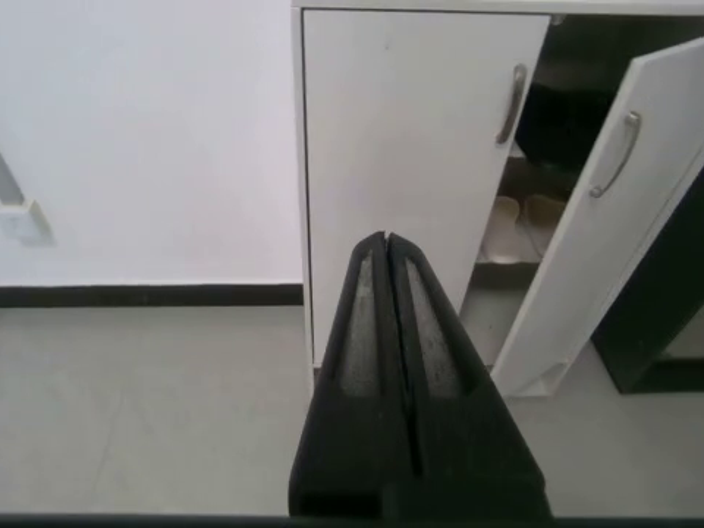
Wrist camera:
Estimate the depth separation of point (591,386) relative to point (541,25).
(A) 0.904 m (B) 1.560 m (C) 0.524 m (D) 2.692 m
=> (C)
Which lies at a shorter distance from the camera: point (21,307) or point (465,245)?
(A) point (21,307) (B) point (465,245)
=> (B)
What distance separates point (129,304) from the camera?
(A) 0.245 m (B) 0.120 m (C) 1.024 m (D) 0.501 m
=> (C)
Please tell me the depth of point (100,387) as seen from the camera.
(A) 8.119 m (B) 3.909 m (C) 1.882 m (D) 0.906 m
=> (D)
How far is point (478,97) from me, looking through this camera?
(A) 0.476 m (B) 0.228 m (C) 0.109 m
=> (A)
Next, the distance between point (591,386) and point (21,307).
(A) 1.696 m (B) 0.827 m (C) 1.185 m
=> (C)
I'd like to know the distance between point (541,25) and point (129,304).
(A) 0.922 m (B) 8.717 m (C) 4.122 m (D) 1.949 m
=> (A)
